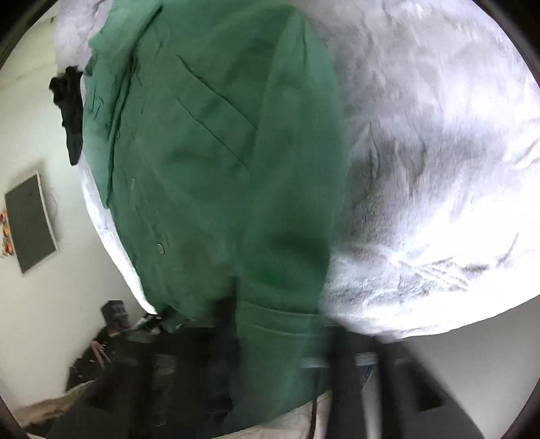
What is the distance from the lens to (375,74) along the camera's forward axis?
0.239 ft

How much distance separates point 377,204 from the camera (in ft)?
0.34

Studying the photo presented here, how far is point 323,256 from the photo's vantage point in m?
0.09

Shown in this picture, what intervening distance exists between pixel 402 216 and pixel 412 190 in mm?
15

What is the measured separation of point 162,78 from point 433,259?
0.23 metres

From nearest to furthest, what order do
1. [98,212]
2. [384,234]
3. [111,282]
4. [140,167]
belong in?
[384,234] < [140,167] < [98,212] < [111,282]

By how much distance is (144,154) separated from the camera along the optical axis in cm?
16.6

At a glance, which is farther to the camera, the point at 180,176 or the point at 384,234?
the point at 180,176

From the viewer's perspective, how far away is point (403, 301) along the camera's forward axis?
0.352 feet

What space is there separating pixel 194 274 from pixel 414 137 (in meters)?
0.19

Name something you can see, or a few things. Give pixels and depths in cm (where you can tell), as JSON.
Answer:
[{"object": "shirt", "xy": [216, 162]}, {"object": "dark flat rectangular panel", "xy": [30, 223]}, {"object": "fluffy white blanket", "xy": [421, 169], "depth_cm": 8.3}]

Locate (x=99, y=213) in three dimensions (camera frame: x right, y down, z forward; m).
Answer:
(-0.565, -0.052, 0.542)

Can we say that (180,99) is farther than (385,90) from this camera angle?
Yes

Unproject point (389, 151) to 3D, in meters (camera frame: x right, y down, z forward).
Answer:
(0.063, -0.040, 0.088)

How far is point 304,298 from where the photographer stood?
0.10 m

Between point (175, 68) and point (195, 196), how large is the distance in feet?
0.34

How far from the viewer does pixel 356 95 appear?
0.272 feet

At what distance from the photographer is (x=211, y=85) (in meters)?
0.10
